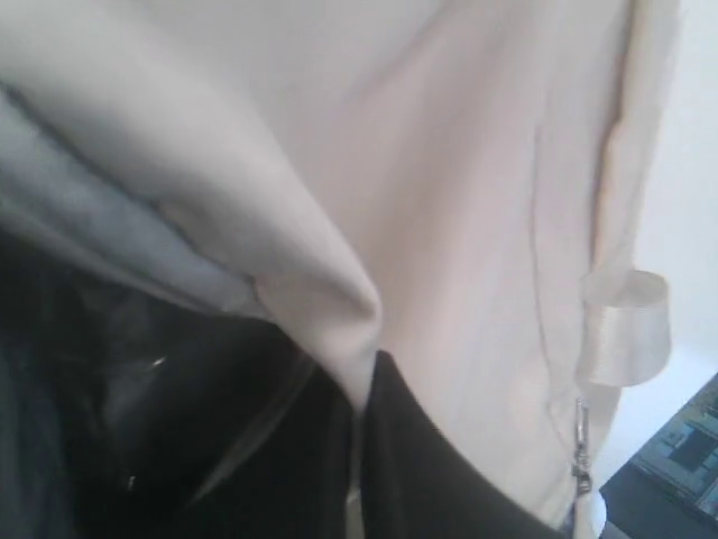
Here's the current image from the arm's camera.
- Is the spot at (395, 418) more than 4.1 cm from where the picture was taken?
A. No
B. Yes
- B
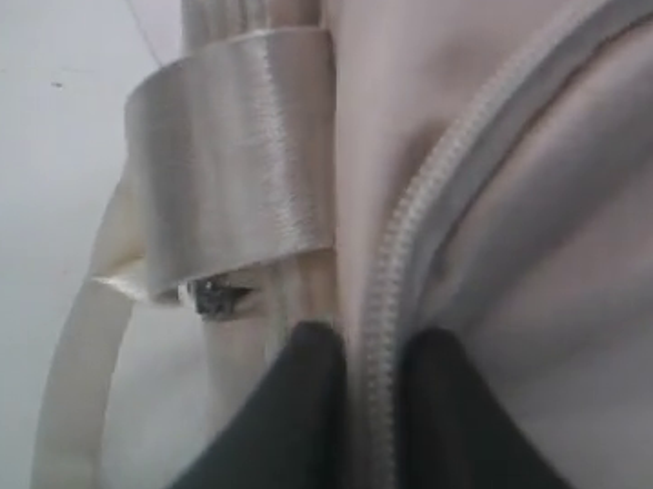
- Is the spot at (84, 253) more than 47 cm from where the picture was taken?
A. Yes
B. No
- B
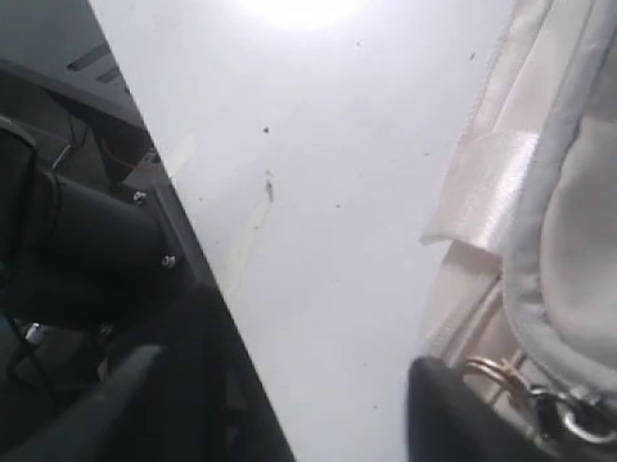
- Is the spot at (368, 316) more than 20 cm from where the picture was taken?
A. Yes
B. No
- A
